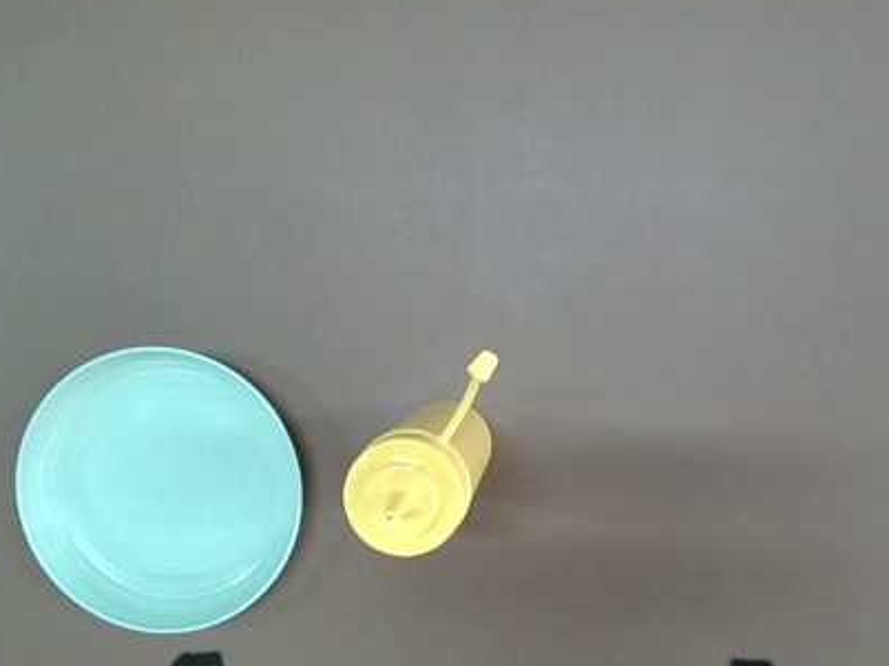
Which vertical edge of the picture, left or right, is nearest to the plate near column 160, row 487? left
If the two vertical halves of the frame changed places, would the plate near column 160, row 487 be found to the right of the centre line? yes
